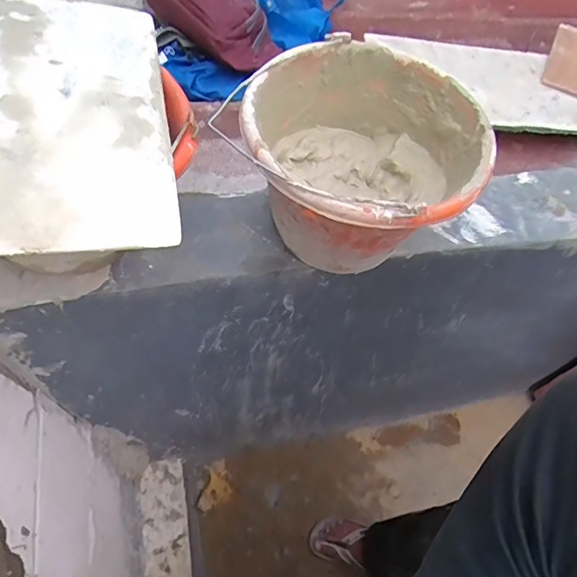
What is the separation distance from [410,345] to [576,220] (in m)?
0.360

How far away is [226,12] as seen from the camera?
0.700 m

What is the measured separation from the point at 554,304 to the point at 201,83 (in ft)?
2.301

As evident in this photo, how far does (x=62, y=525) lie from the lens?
639 mm

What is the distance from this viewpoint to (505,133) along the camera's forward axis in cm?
71.7

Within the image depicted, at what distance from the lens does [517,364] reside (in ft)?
3.661

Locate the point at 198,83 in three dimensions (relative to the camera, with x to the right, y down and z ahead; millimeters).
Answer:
(-137, -314, 711)

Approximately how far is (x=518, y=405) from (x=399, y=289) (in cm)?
92.6

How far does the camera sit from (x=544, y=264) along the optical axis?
2.132ft

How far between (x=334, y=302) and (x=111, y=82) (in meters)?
0.371

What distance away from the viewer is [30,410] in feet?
1.959

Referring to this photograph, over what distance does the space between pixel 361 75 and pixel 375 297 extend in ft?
0.936

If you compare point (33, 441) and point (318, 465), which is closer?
point (33, 441)

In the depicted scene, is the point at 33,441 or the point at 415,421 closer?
the point at 33,441

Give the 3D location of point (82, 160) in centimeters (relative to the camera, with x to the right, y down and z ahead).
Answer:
(-14.4, -8.9, 32.5)

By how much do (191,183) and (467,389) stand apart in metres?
0.943

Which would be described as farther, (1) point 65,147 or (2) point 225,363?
(2) point 225,363

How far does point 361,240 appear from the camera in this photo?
43.9 cm

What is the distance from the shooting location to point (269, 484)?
51.77 inches

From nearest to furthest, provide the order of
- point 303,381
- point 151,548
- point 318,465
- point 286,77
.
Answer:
point 286,77 < point 303,381 < point 151,548 < point 318,465

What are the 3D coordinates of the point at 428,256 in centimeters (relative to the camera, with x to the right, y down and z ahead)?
(17.0, -3.9, 56.4)

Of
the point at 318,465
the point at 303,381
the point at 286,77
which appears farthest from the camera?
the point at 318,465

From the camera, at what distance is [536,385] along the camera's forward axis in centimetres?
133.6
